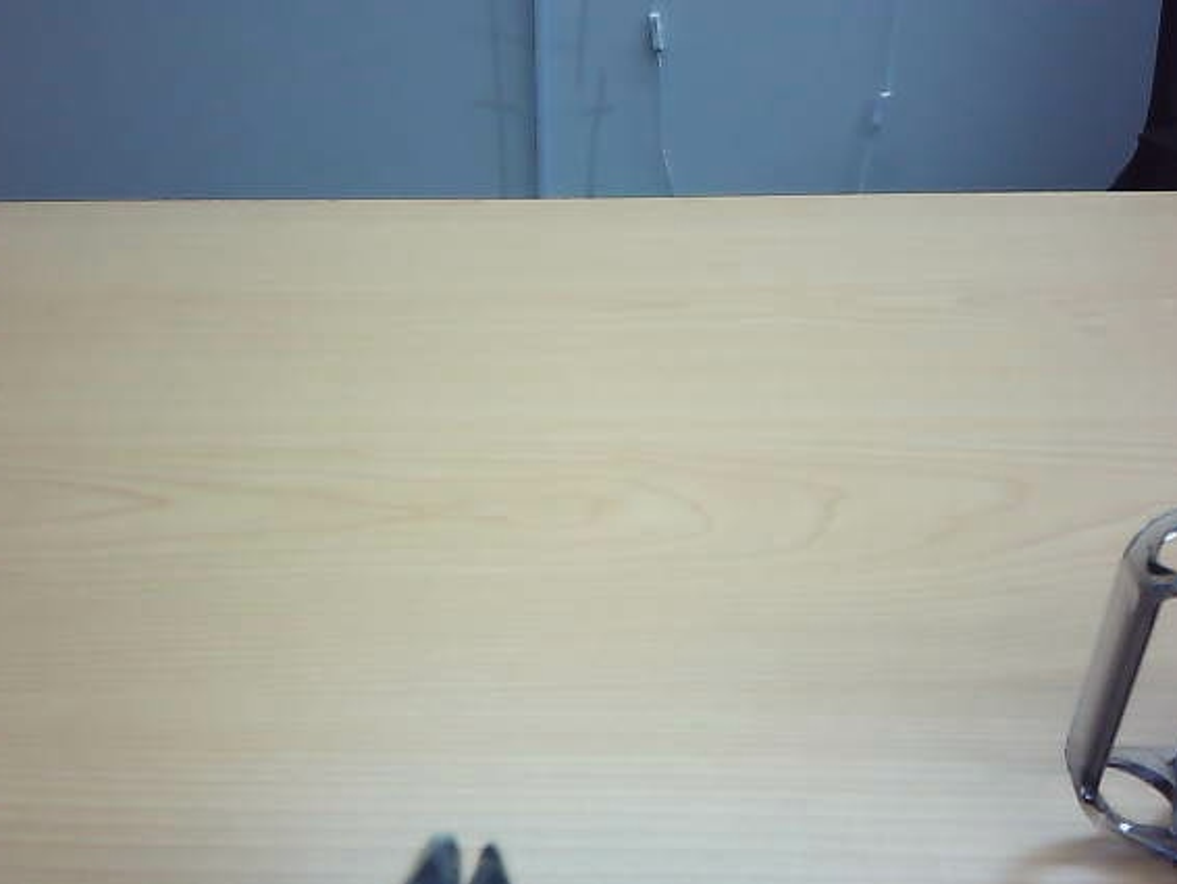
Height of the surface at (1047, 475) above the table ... 0.000 metres
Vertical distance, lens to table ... 0.215 metres
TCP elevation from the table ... 0.130 metres
